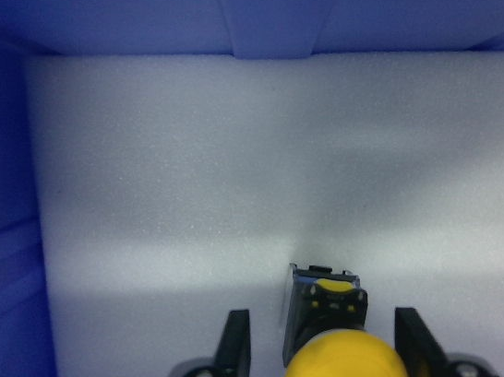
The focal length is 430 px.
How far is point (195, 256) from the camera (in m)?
0.200
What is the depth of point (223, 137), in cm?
19.7
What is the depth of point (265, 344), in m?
0.207
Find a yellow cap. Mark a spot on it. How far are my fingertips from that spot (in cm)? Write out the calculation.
Where the fingertips would meet: pixel (321, 332), depth ≈ 16.0 cm
Yellow cap: pixel (344, 364), depth ≈ 12.8 cm
Forward = object depth - fingertip depth = 12.8 - 16.0 = -3.2 cm
Right of the fingertips ≈ 0.5 cm
Down from the fingertips ≈ -0.2 cm
Distance = √(forward² + right² + down²) = √((-3.2)² + 0.5² + (-0.2)²) = 3.2 cm
